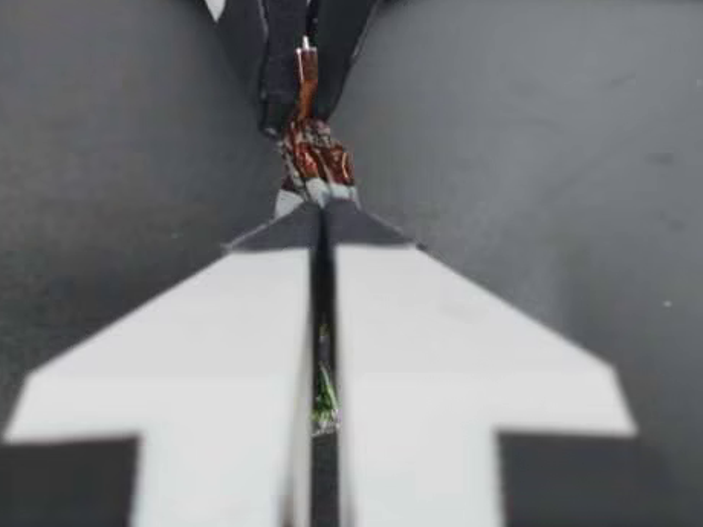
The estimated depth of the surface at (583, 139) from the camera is 49 centimeters.
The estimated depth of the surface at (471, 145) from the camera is 48 centimeters.
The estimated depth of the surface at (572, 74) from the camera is 53 centimeters.
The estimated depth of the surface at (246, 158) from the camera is 46 centimeters.
